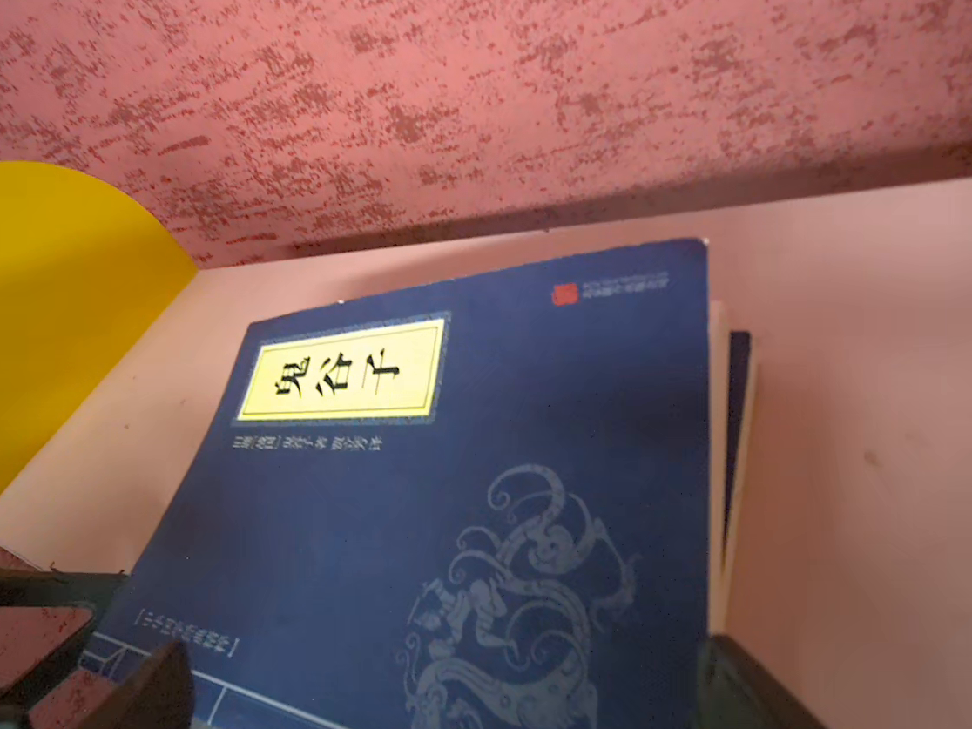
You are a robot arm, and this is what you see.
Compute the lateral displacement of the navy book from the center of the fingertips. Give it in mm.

4 millimetres to the left, approximately.

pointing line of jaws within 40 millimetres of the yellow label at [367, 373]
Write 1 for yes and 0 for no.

1

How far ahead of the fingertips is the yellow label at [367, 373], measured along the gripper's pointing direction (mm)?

Roughly 110 millimetres.

